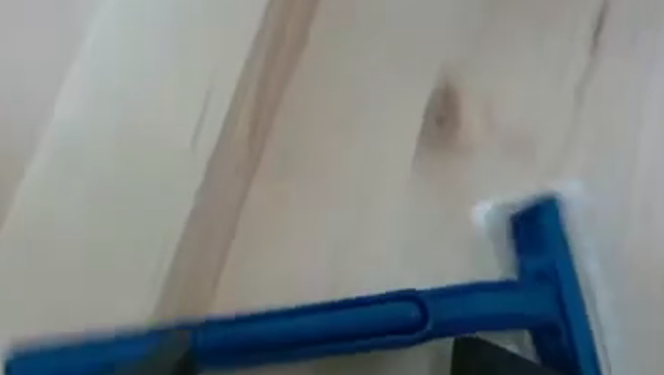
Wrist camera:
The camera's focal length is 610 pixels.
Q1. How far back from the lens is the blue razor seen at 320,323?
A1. 0.111 m.

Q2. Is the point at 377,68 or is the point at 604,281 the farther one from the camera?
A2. The point at 377,68.

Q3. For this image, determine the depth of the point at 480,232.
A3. 0.126 m.

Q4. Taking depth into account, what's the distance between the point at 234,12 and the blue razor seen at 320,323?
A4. 0.082 m.

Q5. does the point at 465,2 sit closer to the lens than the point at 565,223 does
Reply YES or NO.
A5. NO.

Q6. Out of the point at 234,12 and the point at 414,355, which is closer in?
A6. The point at 414,355.

